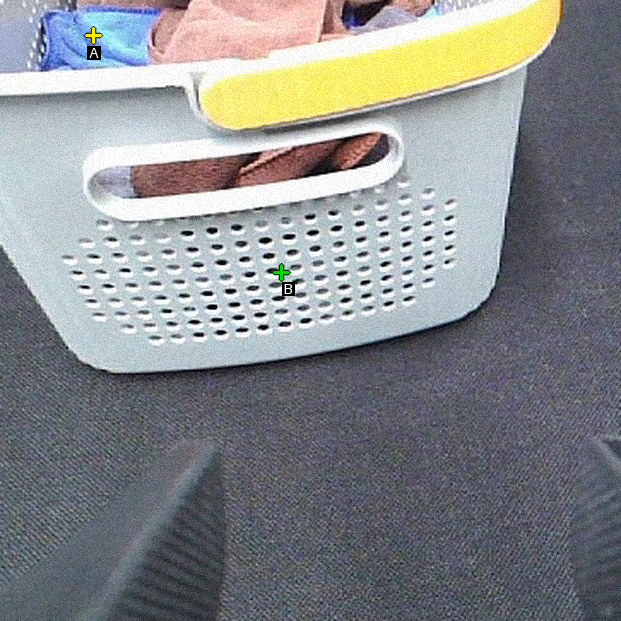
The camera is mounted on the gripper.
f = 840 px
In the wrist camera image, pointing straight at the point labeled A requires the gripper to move up.
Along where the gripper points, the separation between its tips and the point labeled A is 0.41 m.
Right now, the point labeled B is 0.26 m from the gripper tips.
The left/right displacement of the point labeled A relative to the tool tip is 0.17 m left.
